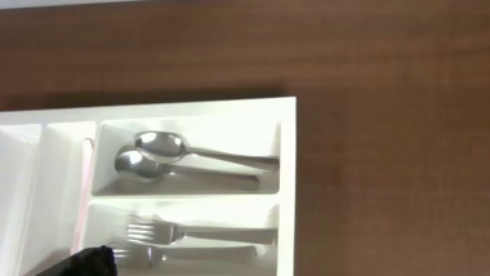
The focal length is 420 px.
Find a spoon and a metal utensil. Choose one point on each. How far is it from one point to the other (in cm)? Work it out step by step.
Spoon: pixel (136, 168), depth: about 53.2 cm
Metal utensil: pixel (159, 234), depth: about 51.9 cm
Gap in the image plane: about 8.7 cm
Depth gap = 53.2 - 51.9 = 1.3 cm
Straight-line distance = sqrt(gap in the image plane^2 + depth gap^2) = sqrt(8.7^2 + 1.3^2) = 8.8 cm
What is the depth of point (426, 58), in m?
0.54
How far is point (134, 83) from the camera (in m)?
0.61
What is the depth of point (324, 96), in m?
0.55
